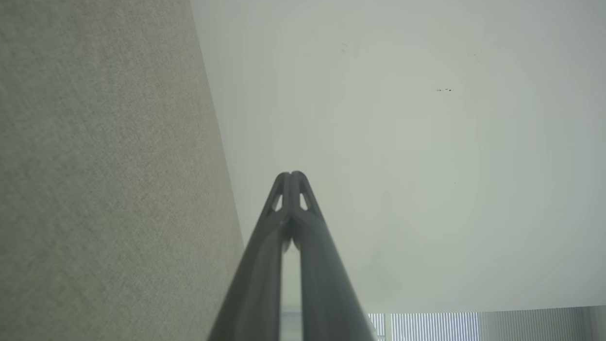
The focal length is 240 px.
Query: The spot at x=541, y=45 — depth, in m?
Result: Around 0.499 m.
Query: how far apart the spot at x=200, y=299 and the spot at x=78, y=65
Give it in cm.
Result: Approximately 29.4 cm.
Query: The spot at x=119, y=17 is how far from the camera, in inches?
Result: The spot at x=119, y=17 sits about 6.8 in away.
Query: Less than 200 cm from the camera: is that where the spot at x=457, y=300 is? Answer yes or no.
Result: yes
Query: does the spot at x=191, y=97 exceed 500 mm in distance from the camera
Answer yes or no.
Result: no
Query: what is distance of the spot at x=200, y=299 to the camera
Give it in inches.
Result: Roughly 12.4 in from the viewpoint.
